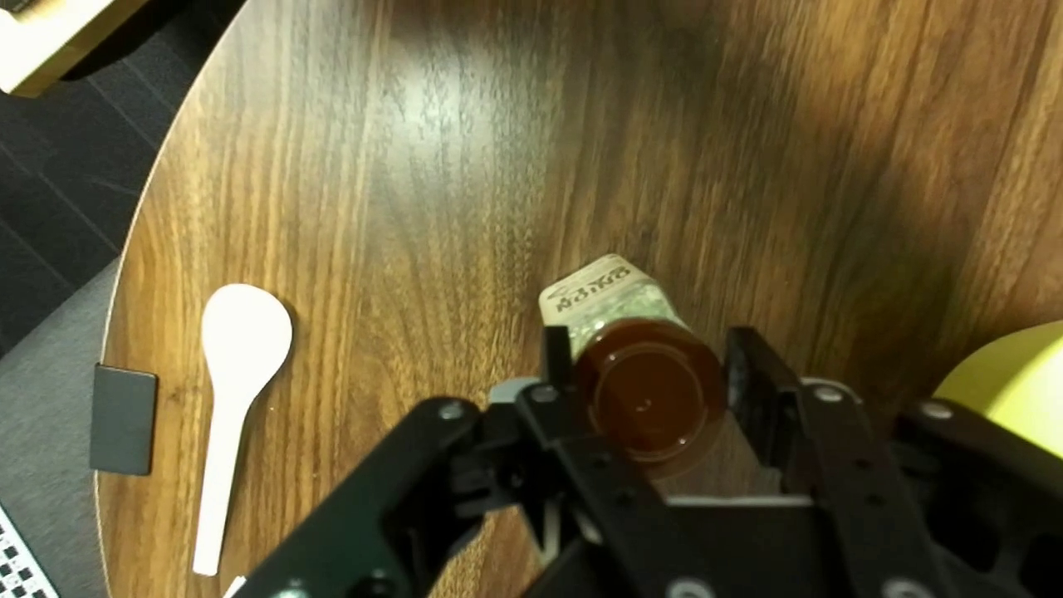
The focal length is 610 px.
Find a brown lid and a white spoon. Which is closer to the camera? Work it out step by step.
Brown lid: pixel (648, 366), depth ≈ 16.2 cm
White spoon: pixel (245, 314), depth ≈ 26.4 cm
Depths: 16.2 < 26.4
Answer: brown lid
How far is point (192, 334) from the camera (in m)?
0.273
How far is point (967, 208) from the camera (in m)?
0.279
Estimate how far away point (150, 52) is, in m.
1.174
